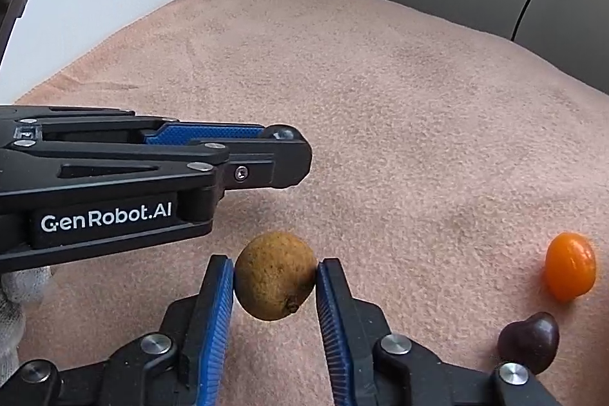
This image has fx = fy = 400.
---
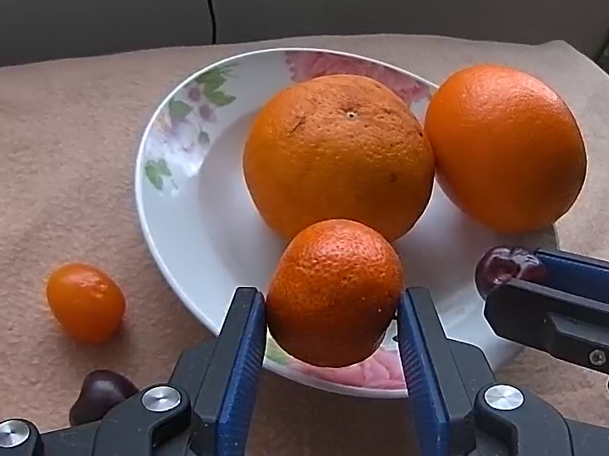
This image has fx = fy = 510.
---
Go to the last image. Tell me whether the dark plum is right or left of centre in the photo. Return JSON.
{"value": "left"}
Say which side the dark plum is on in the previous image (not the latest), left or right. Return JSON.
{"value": "right"}
